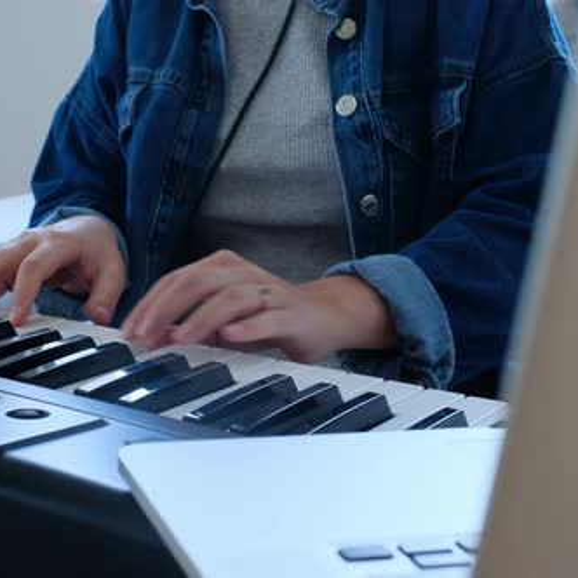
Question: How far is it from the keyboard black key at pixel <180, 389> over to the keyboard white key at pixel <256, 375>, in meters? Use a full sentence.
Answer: The real-world distance between the keyboard black key at pixel <180, 389> and the keyboard white key at pixel <256, 375> is approximately 0.076 metres.

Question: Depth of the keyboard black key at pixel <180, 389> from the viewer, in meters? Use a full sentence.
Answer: From where the picture was taken, the keyboard black key at pixel <180, 389> is about 1.128 metres away.

